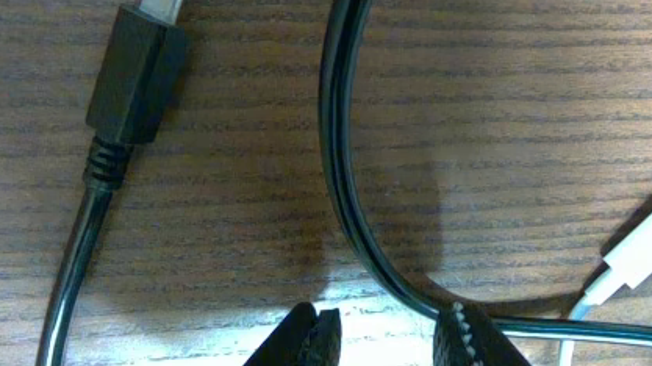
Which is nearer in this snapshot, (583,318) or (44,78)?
(44,78)

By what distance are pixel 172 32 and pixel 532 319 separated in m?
0.094

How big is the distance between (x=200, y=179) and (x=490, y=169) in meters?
0.058

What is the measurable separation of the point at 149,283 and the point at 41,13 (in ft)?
0.170

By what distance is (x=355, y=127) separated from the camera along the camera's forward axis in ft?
0.323

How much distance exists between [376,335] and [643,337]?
6.3 centimetres

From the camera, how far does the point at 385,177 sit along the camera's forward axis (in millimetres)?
102

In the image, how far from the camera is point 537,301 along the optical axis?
113mm

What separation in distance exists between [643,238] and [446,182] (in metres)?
0.048

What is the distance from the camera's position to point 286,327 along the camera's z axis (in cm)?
8.4

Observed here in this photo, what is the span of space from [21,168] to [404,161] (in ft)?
0.227

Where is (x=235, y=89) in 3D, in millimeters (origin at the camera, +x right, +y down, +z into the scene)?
(-16, -17, 95)

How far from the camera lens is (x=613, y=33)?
3.83 inches

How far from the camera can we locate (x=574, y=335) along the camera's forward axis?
0.110 metres

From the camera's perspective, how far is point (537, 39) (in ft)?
0.316

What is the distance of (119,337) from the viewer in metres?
0.106

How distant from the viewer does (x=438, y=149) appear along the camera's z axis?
0.332 feet

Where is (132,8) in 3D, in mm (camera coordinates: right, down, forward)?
(-31, -28, 85)

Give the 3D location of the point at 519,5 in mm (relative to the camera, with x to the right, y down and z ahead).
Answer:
(38, -35, 94)
